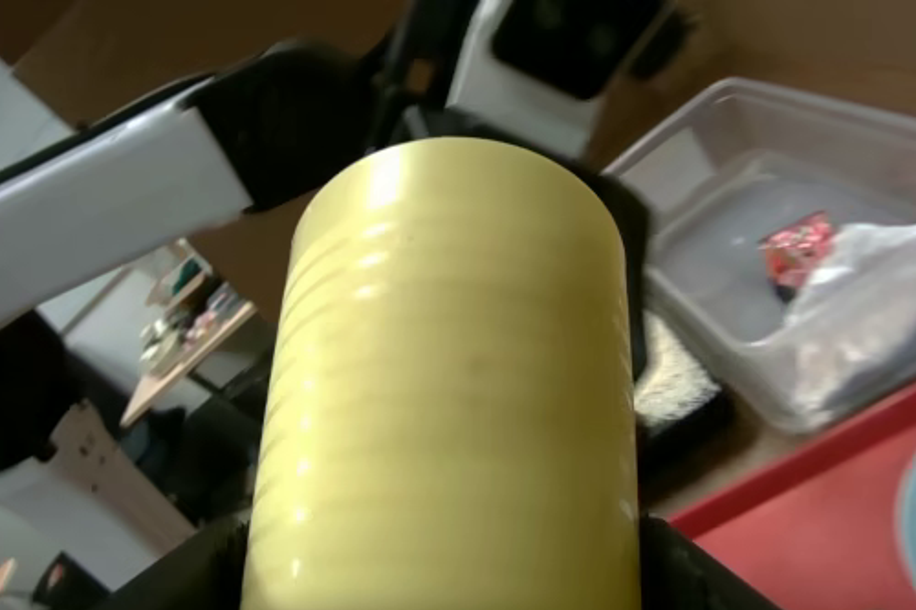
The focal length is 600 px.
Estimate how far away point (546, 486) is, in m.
0.076
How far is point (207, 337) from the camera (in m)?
2.134
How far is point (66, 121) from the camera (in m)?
0.795
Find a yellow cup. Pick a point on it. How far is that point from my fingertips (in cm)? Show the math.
Where the fingertips would meet: pixel (435, 546), depth ≈ 9.5 cm
Yellow cup: pixel (446, 537), depth ≈ 7.1 cm
Forward = object depth - fingertip depth = 7.1 - 9.5 = -2.4 cm
Right of the fingertips ≈ 0.1 cm
Down from the fingertips ≈ -1.0 cm
Straight-line distance = sqrt(forward^2 + right^2 + down^2) = sqrt((-2.4)^2 + 0.1^2 + (-1.0)^2) = 2.6 cm
